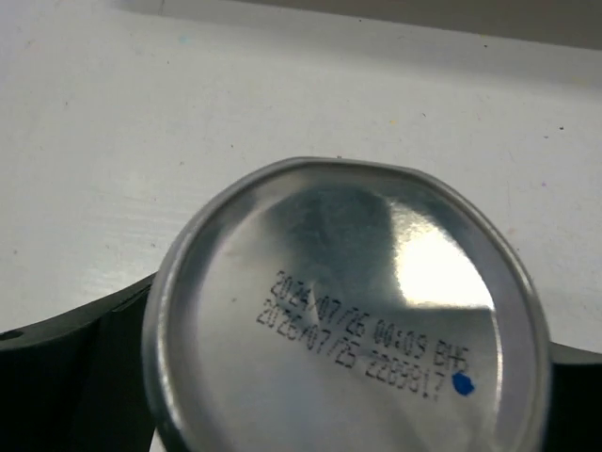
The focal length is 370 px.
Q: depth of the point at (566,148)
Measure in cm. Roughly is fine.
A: 23
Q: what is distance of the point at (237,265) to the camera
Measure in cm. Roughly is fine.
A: 9
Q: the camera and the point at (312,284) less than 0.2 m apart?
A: Yes.
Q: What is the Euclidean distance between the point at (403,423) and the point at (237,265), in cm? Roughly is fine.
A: 5
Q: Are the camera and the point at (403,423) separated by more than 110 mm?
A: No.
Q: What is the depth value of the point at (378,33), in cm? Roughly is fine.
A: 25
